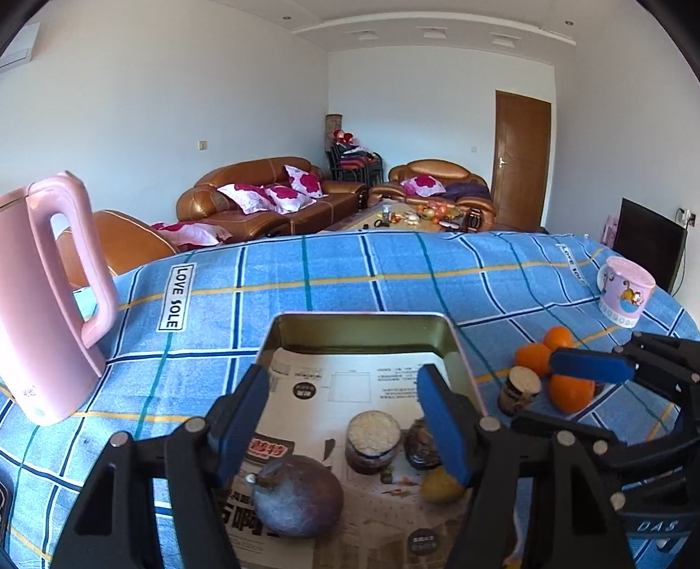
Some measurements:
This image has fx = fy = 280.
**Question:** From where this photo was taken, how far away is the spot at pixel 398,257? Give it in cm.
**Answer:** 35.1 cm

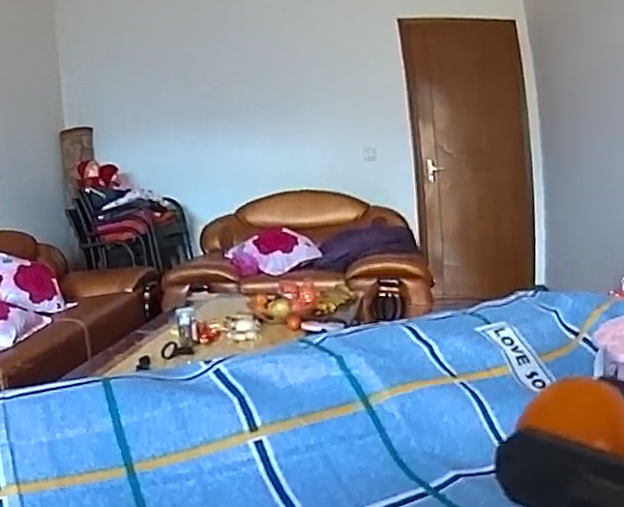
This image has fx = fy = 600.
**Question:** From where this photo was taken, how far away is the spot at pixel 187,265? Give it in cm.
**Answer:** 350.2 cm

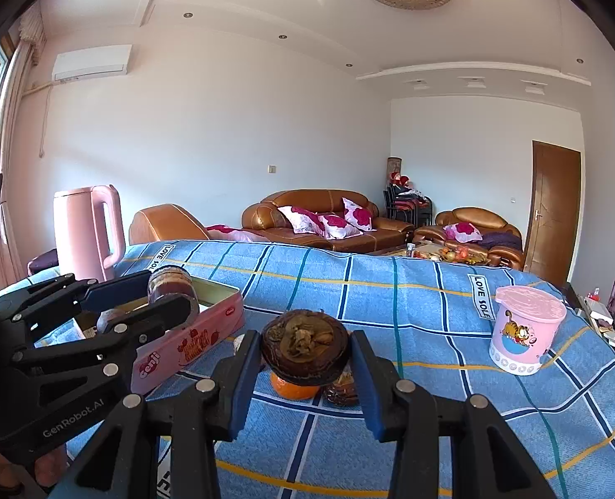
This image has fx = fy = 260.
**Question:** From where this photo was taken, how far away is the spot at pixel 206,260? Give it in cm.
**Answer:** 46.6 cm

